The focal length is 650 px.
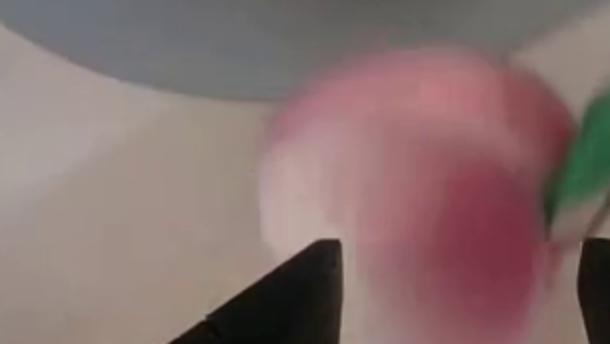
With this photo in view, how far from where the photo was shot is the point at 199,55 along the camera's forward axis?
0.670ft

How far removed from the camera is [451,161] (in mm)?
138

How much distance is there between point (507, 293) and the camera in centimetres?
13.8

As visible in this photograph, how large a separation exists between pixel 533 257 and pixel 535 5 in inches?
3.37

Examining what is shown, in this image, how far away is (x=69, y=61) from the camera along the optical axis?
0.212 m

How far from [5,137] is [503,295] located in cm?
16.0

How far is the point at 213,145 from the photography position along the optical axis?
0.660 feet

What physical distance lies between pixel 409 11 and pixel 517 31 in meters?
0.033

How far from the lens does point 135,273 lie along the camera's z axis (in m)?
0.202

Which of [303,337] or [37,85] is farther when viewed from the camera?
[37,85]

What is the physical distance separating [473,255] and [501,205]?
0.012 m

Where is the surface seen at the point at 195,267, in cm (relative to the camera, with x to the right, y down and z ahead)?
(-3.2, 2.8, 19.9)

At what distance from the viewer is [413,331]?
0.142 m

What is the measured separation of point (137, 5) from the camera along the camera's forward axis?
8.24 inches

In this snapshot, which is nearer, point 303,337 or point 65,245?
point 303,337

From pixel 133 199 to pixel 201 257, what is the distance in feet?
0.091

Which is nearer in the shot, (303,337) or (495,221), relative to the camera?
(303,337)

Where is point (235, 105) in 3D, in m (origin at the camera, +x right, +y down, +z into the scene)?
(-0.020, -0.020, 0.201)

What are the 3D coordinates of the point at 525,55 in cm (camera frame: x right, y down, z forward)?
(6.5, -3.5, 18.5)

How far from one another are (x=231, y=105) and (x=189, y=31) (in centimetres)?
2.7

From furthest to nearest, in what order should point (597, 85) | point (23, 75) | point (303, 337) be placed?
point (23, 75) → point (597, 85) → point (303, 337)

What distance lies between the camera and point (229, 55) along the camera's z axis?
202 millimetres

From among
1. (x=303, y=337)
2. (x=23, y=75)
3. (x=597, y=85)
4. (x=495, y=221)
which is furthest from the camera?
(x=23, y=75)
